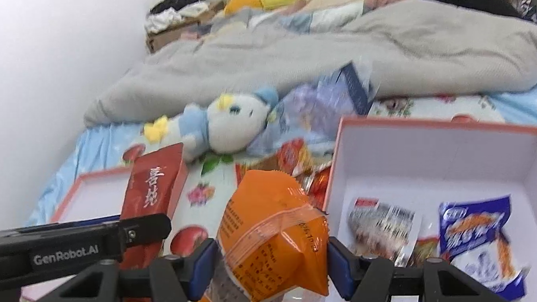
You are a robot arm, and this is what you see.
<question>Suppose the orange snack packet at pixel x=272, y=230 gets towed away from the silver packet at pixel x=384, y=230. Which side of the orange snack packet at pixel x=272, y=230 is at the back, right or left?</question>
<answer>right</answer>
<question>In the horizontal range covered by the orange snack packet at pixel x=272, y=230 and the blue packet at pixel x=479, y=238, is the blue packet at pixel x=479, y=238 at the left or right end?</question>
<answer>right</answer>
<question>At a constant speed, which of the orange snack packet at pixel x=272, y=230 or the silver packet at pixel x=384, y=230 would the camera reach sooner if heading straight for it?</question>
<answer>the orange snack packet</answer>
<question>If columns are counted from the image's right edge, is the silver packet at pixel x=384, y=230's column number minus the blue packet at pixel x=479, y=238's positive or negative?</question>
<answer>positive</answer>
